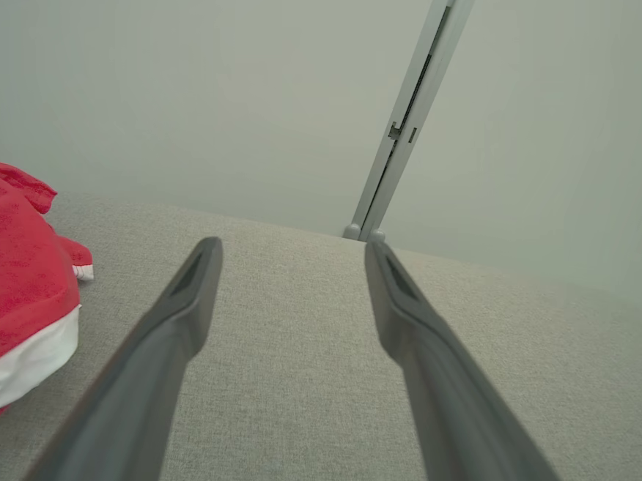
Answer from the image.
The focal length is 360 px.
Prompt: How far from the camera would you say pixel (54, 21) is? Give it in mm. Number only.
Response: 582

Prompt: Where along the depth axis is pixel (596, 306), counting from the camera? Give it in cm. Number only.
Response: 59.1

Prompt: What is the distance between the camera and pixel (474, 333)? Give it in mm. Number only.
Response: 401

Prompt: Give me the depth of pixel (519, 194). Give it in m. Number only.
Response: 0.909

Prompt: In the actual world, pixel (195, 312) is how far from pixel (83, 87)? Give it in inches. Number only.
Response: 31.0

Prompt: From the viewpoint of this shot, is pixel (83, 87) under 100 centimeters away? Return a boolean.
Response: True

